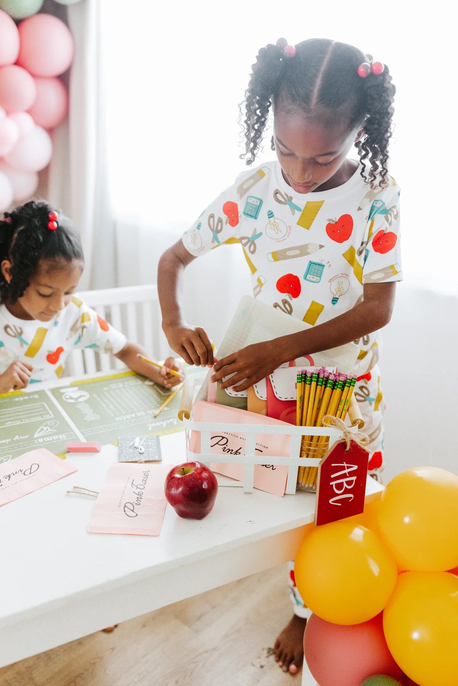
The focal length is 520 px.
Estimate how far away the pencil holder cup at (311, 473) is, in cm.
82.6
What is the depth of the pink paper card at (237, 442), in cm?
85.5
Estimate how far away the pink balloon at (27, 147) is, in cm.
218.0
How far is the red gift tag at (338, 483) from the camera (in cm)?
79.1
